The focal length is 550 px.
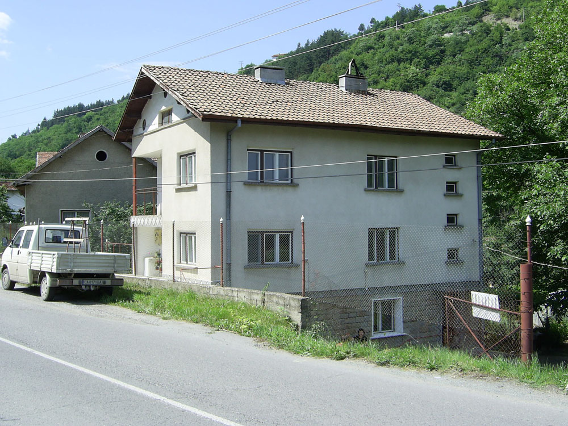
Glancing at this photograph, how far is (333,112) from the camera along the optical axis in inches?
717

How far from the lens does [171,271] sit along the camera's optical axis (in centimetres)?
1838

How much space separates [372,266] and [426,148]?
16.0ft

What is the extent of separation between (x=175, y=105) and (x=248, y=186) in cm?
426

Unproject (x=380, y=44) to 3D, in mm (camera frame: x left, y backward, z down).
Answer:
(-9740, -55719, -16937)

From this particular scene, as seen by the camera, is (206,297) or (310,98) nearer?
(206,297)

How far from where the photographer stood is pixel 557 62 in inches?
748

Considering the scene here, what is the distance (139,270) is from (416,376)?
15209mm

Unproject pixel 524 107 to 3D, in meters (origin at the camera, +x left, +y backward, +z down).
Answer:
(-8.96, -20.64, -3.95)

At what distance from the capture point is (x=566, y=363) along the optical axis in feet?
54.9

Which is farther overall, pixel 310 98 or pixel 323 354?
pixel 310 98

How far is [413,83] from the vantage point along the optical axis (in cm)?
4581

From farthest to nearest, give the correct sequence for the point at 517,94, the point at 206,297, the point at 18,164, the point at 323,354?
the point at 18,164
the point at 517,94
the point at 206,297
the point at 323,354

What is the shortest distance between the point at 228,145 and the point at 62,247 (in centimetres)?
583

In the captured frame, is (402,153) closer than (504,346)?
No

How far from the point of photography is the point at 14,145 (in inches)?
2950

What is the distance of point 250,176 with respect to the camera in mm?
16906

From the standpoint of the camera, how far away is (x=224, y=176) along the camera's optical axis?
16.3 metres

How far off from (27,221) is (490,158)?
22.8m

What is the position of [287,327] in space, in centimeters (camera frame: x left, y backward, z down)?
(-6, -1071, 221)

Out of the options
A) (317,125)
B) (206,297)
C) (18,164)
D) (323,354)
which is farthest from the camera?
(18,164)

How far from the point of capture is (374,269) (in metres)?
17.9

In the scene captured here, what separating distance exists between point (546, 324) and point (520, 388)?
55.2ft
